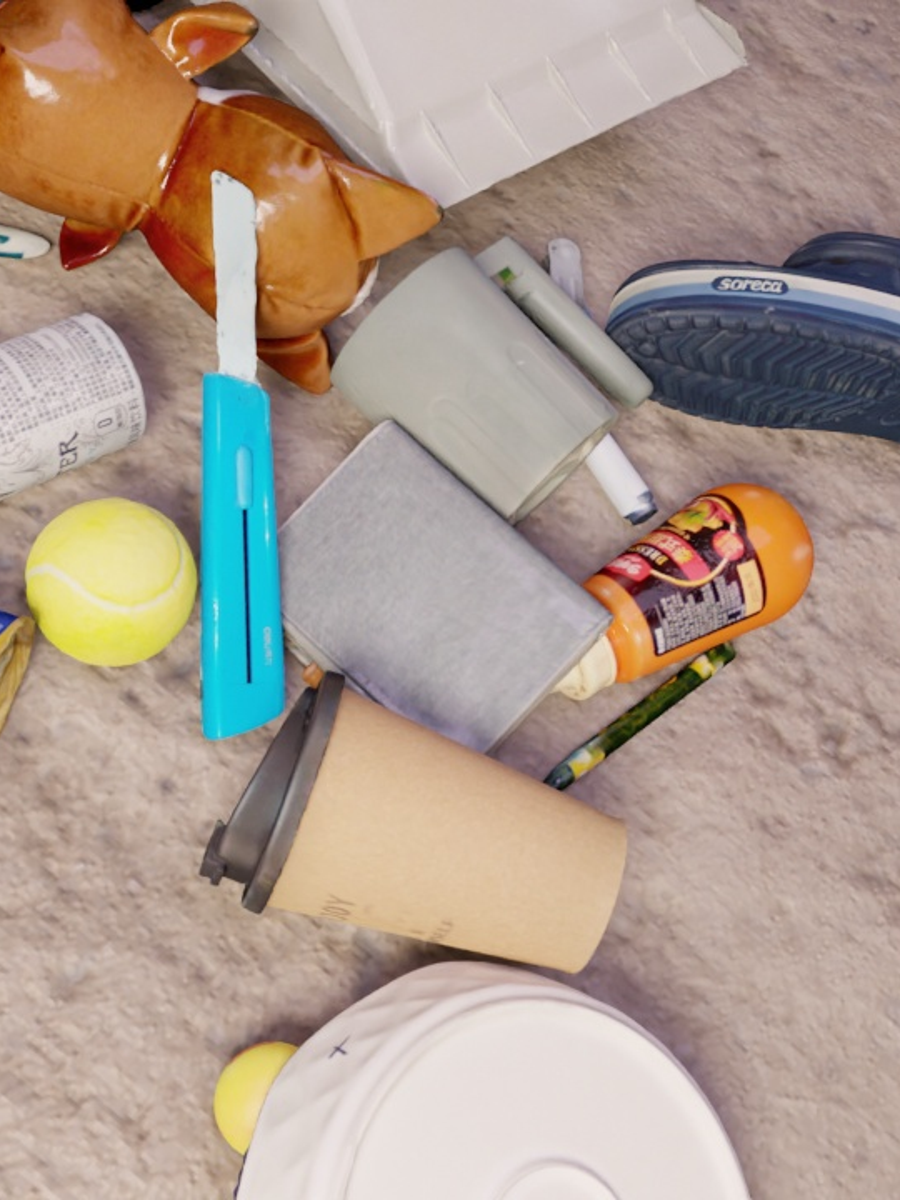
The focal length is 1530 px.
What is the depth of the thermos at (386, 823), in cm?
56.6
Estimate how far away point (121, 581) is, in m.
0.561
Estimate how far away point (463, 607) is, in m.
0.616
